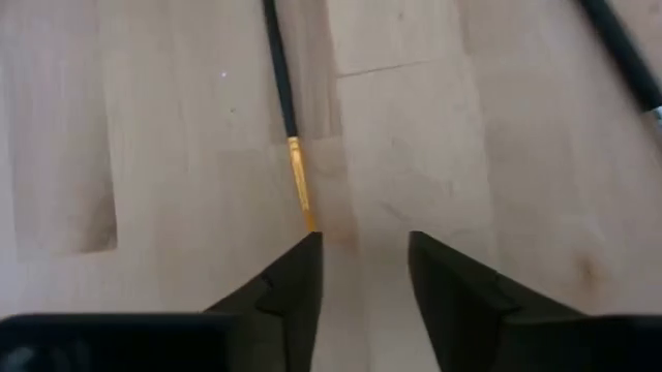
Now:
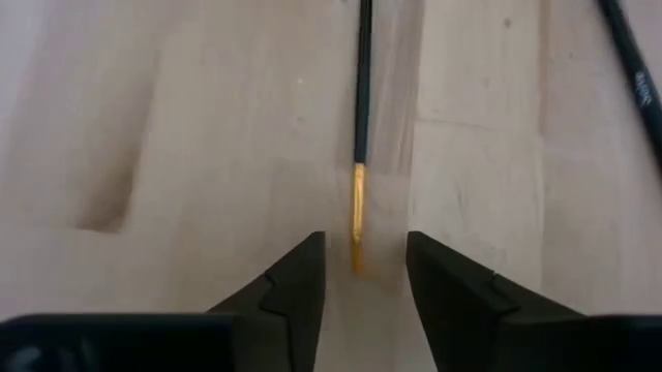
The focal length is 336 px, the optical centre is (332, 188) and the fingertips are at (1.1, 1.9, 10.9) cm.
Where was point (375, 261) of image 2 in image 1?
[328, 222]
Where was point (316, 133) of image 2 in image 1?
[248, 119]
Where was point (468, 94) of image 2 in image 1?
[383, 35]
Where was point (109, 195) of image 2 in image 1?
[97, 221]
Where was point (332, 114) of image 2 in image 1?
[258, 96]
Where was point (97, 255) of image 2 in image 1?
[103, 271]
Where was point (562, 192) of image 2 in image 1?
[499, 107]
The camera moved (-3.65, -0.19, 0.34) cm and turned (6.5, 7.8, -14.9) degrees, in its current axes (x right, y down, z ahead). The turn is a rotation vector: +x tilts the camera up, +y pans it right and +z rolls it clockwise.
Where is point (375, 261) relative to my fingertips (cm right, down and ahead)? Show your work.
In image 1: (328, 222)
Lens distortion: small
Corrected for the turn = (328, 222) rotated by (-6.5, -7.8, 14.9) degrees = (268, 253)
Parallax in x = 268 − 375 = -107 px
Pixels from centre = 268 − 332 = -64 px
Depth = (focal length × move right − pixels from centre × move ahead) ÷ parallax = (336 × (-3.65) − (-64) × 0.34) ÷ (-107) = (-1226.4 − (-21.76)) ÷ (-107) = -1204.64 ÷ (-107) = 11.3 cm
Right of the camera = (x − centre x) × depth ÷ focal length = (375 − 332) × 11.3 ÷ 336 = 1.4 cm
Down from the camera = (y − centre y) × depth ÷ focal length = (261 − 188) × 11.3 ÷ 336 = 2.5 cm
Offset = (right, down, depth) − fingertips = (1.4, 2.5, 11.3) − (1.1, 1.9, 10.9) = (0.3, 0.6, 0.4) cm
Would the fingertips close on that exact spot? yes
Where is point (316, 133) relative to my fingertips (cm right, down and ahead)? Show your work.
In image 1: (248, 119)
Lens distortion: small
Corrected for the turn = (248, 119) rotated by (-6.5, -7.8, 14.9) degrees = (217, 130)
Parallax in x = 217 − 316 = -99 px
Pixels from centre = 217 − 332 = -115 px
Depth = (focal length × move right − pixels from centre × move ahead) ÷ parallax = (336 × (-3.65) − (-115) × 0.34) ÷ (-99) = (-1226.4 − (-39.1)) ÷ (-99) = -1187.3 ÷ (-99) = 12.0 cm
Right of the camera = (x − centre x) × depth ÷ focal length = (316 − 332) × 12.0 ÷ 336 = -0.6 cm
Down from the camera = (y − centre y) × depth ÷ focal length = (133 − 188) × 12.0 ÷ 336 = -2.0 cm
Offset = (right, down, depth) − fingertips = (-0.6, -2.0, 12.0) − (1.1, 1.9, 10.9) = (-1.7, -3.9, 1.1) cm
Would the fingertips close on that exact spot? no
